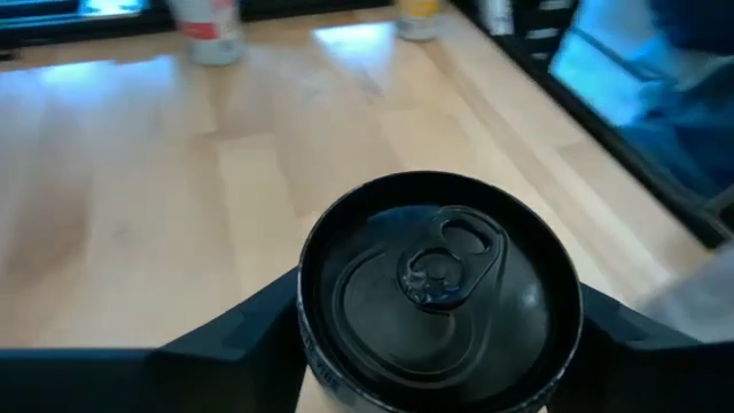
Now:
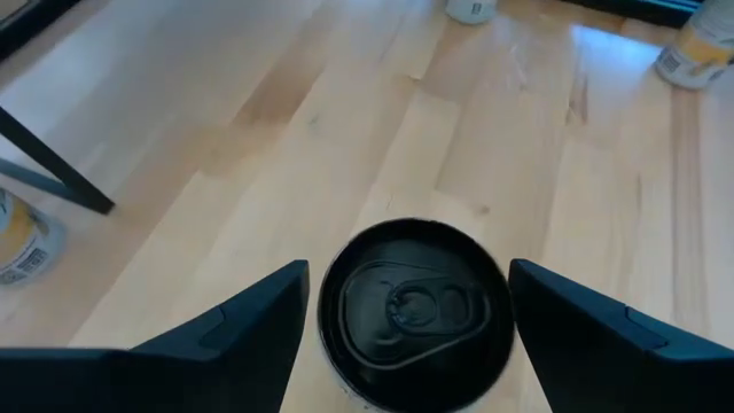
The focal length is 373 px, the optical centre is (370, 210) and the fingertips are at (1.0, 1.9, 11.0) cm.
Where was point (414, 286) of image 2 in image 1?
[416, 253]
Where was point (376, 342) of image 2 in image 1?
[438, 347]
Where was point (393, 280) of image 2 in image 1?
[385, 270]
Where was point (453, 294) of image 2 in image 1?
[453, 231]
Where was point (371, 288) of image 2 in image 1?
[369, 296]
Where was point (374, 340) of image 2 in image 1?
[434, 345]
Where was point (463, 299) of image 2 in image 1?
[466, 228]
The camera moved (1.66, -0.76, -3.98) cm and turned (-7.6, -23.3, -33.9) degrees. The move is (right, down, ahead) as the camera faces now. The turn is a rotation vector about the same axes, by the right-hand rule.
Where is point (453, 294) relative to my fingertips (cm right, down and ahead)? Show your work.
Match in image 1: (453, 231)
Lens distortion: small
Without the rotation = (453, 231) rotated by (7.6, 23.3, 33.9) degrees = (610, 283)
Shift in x = 610 - 453 = 157 px
Pixels from centre = 610 - 370 = 240 px
Depth = (focal length · move right - pixels from centre · move ahead) / shift = (373 · 1.66 - 240 · (-3.98)) / 157 = (619.18 - (-955.2)) / 157 = 1574.38 / 157 = 10.0 cm
Right of the camera = (x - centre x) · depth / focal length = (453 - 370) · 10.0 / 373 = 2.2 cm
Down from the camera = (y - centre y) · depth / focal length = (294 - 210) · 10.0 / 373 = 2.3 cm
Offset = (right, down, depth) - fingertips = (2.2, 2.3, 10.0) - (1.0, 1.9, 11.0) = (1.2, 0.4, -1.0) cm
Would the fingertips close on that exact spot? yes
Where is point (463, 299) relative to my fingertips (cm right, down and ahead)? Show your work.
Match in image 1: (466, 228)
Lens distortion: small
Without the rotation = (466, 228) rotated by (7.6, 23.3, 33.9) degrees = (627, 290)
Shift in x = 627 - 463 = 164 px
Pixels from centre = 627 - 370 = 257 px
Depth = (focal length · move right - pixels from centre · move ahead) / shift = (373 · 1.66 - 257 · (-3.98)) / 164 = (619.18 - (-1022.86)) / 164 = 1642.04 / 164 = 10.0 cm
Right of the camera = (x - centre x) · depth / focal length = (463 - 370) · 10.0 / 373 = 2.5 cm
Down from the camera = (y - centre y) · depth / focal length = (299 - 210) · 10.0 / 373 = 2.4 cm
Offset = (right, down, depth) - fingertips = (2.5, 2.4, 10.0) - (1.0, 1.9, 11.0) = (1.5, 0.5, -1.0) cm
Would the fingertips close on that exact spot? yes
